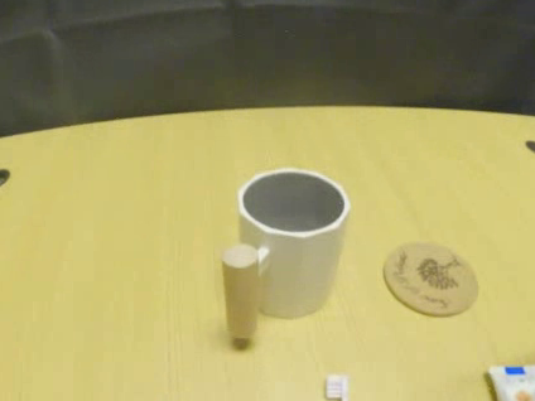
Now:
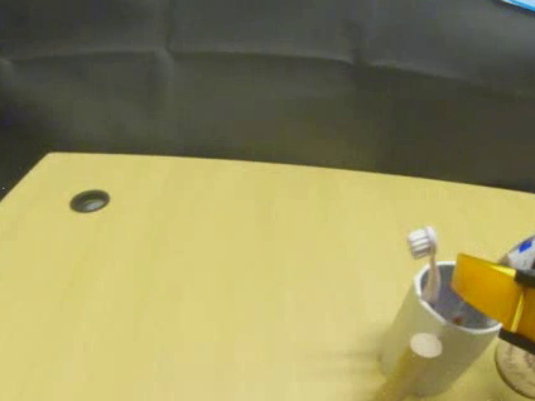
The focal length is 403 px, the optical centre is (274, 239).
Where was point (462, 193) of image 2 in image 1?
[360, 118]
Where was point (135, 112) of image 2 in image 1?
[32, 93]
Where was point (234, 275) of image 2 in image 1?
[113, 223]
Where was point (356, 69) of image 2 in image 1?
[231, 14]
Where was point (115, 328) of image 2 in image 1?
[10, 287]
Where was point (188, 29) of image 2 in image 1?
[66, 7]
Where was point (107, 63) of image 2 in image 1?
[0, 53]
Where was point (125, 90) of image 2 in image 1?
[20, 74]
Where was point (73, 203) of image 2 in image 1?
out of view
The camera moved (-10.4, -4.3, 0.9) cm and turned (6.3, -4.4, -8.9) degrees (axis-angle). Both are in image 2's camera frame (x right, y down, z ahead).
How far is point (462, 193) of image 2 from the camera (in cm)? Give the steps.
Same point in image 1: (360, 118)
Lens distortion: too large to triangulate
Depth ≈ 65.5 cm
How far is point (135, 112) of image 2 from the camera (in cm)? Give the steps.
Same point in image 1: (32, 93)
Lens distortion: too large to triangulate
Depth ≈ 66.8 cm
